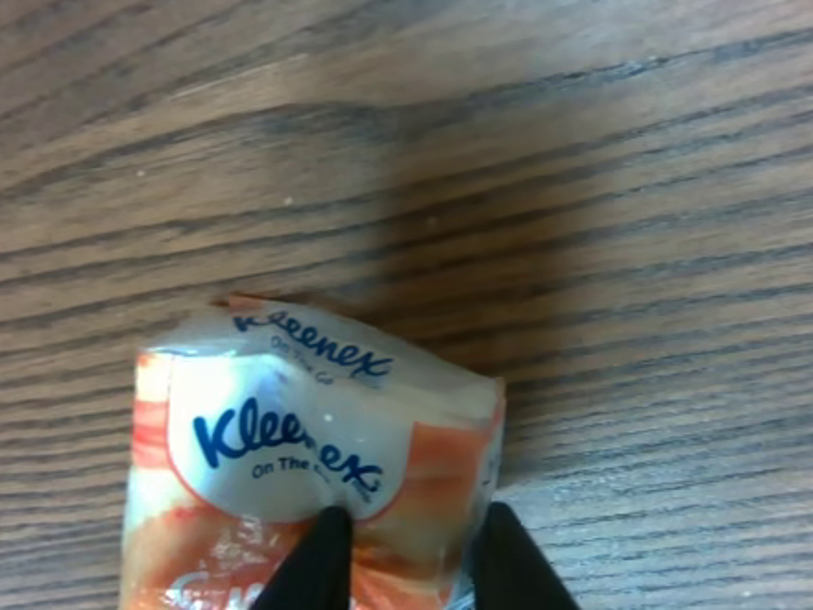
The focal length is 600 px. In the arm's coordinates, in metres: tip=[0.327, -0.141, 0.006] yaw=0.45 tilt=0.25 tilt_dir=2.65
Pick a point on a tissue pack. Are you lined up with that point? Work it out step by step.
Tissue pack: at (305, 446)
Spot straight below the gripper: (398, 539)
Error right in the picture ≈ -0.013 m
Error up in the picture ≈ 0.019 m
Picture right, in the arm's axes = (cos(yaw), sin(yaw)) = (cos(0.45), sin(0.45)) = (0.900, 0.435)
Picture up, in the arm's axes = (-sin(yaw), cos(yaw)) = (-0.435, 0.900)
Move = error right · picture right + error up · picture up = -0.013 · (0.900, 0.435) + 0.019 · (-0.435, 0.900) = (-0.020, 0.011) m
New position = tip + move = (0.327, -0.141) + (-0.020, 0.011) = (0.307, -0.130) m
Length of the move = √((-0.020)² + 0.011²) = 0.023 m
Lined up (within 0.02 m)? 0.023 ≥ 0.02, so no
